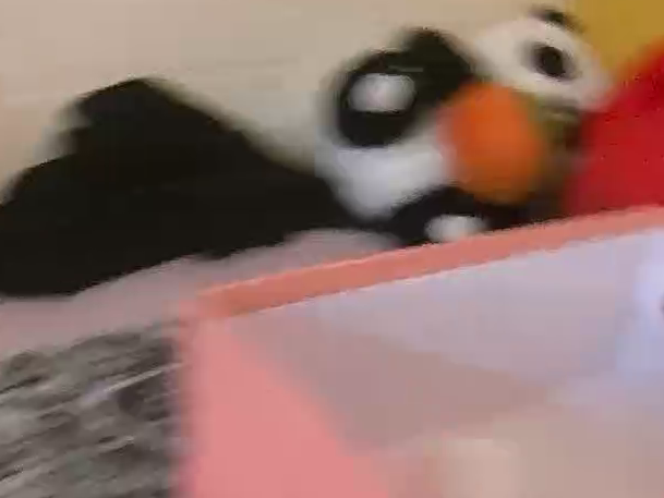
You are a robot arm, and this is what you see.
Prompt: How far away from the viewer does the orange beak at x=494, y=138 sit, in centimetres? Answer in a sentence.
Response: The orange beak at x=494, y=138 sits 61.5 cm from the camera.

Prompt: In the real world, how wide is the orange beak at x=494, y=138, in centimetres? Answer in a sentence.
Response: The orange beak at x=494, y=138 is roughly 8.2 cm across.

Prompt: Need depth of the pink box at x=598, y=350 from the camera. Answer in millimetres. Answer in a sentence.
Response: Measured from the camera, the pink box at x=598, y=350 is 495 mm away.

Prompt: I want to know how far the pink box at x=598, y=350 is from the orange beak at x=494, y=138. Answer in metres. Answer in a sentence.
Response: The estimated distance from the orange beak at x=494, y=138 to the pink box at x=598, y=350 is 0.218 m.

